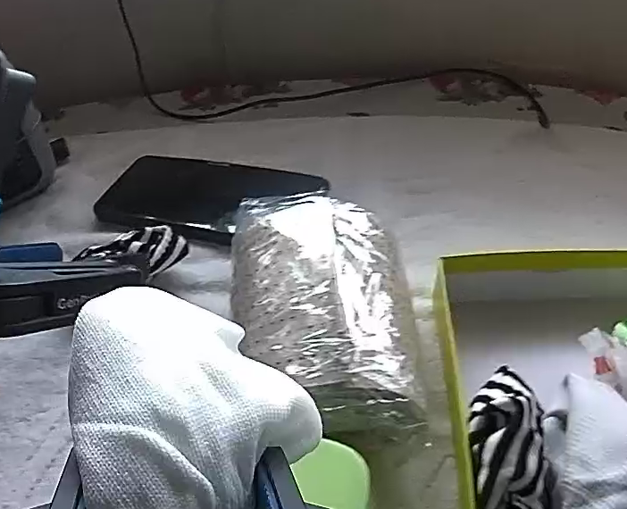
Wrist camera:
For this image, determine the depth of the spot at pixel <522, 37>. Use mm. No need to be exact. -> 485 mm.
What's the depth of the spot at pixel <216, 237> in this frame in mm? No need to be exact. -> 351 mm.
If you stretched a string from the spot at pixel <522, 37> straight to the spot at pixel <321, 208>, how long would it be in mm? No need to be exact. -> 361 mm.
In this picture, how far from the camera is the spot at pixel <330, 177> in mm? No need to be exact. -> 400 mm.
